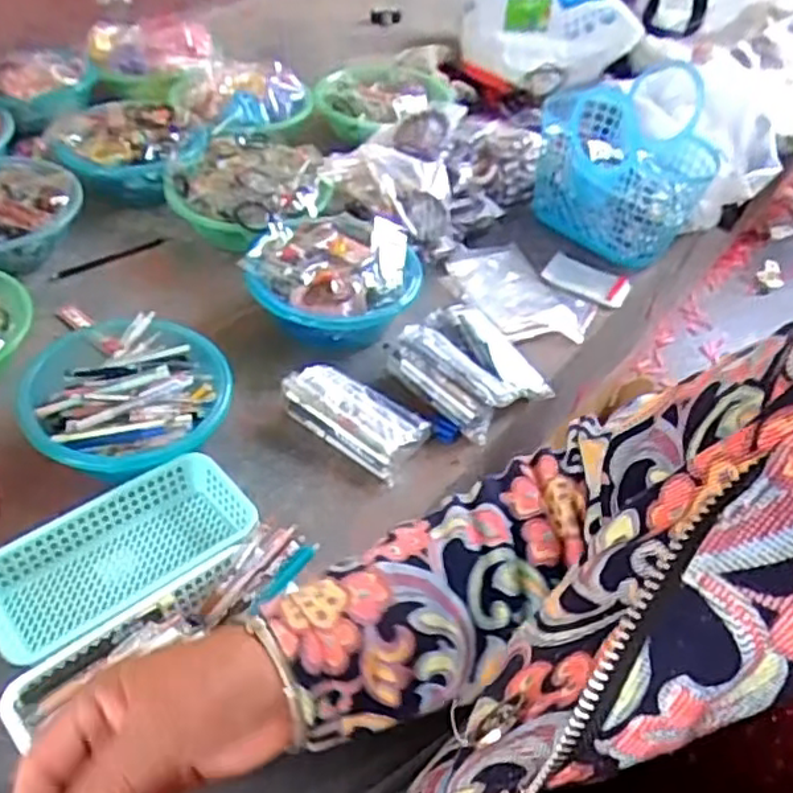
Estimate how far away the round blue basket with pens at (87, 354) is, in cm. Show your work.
Edge pixels: (15, 399), (231, 399)
Real size ≈ 24.9 cm
Apparent size = 231 − 15 = 216 px
Focal length ≈ 770 px
Distance from the camera = focal length × real size ÷ apparent size = 770 × 24.9 ÷ 216 = 88.8 cm
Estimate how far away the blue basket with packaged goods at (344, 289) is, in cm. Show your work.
Edge pixels: (243, 278), (423, 278)
Real size ≈ 24.1 cm
Apparent size = 423 − 243 = 180 px
Distance from the camera = focal length × real size ÷ apparent size = 770 × 24.1 ÷ 180 = 103.1 cm
